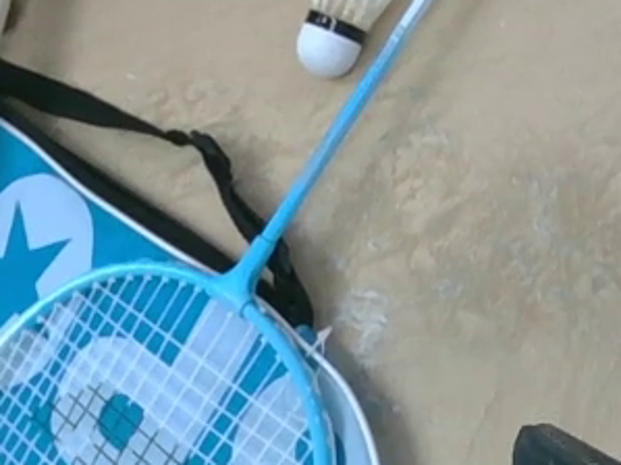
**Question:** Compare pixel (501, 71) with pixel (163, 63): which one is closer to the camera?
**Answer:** That's pixel (501, 71).

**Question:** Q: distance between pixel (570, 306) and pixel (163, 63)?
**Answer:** My estimate is 230 mm.

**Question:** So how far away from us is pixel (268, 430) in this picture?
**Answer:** Around 338 mm.

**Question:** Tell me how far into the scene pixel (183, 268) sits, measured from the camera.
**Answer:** It's about 371 mm away.

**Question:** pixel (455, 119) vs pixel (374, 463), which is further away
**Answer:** Pixel (455, 119), it's more distant.

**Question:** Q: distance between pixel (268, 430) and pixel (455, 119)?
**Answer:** Close to 143 mm.

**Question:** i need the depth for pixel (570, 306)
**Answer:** That's 326 mm.

